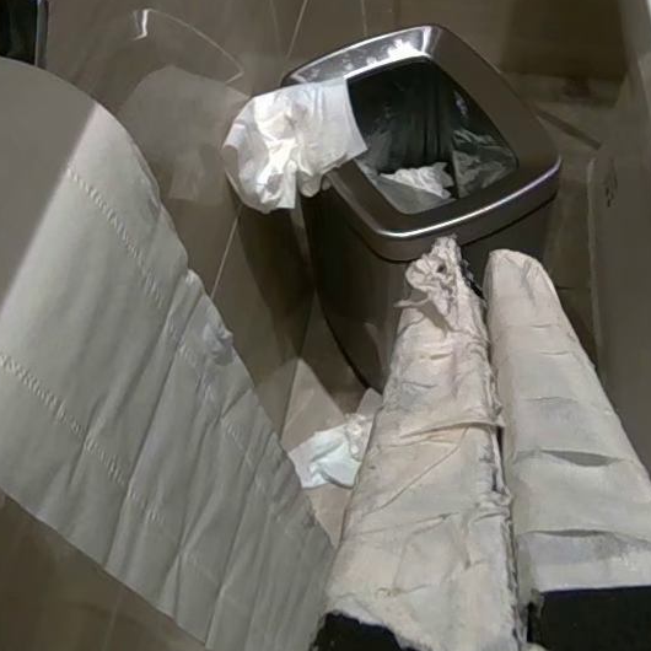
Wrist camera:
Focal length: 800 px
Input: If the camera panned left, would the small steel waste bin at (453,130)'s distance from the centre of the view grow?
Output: yes
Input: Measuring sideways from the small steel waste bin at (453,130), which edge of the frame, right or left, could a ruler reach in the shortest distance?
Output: right
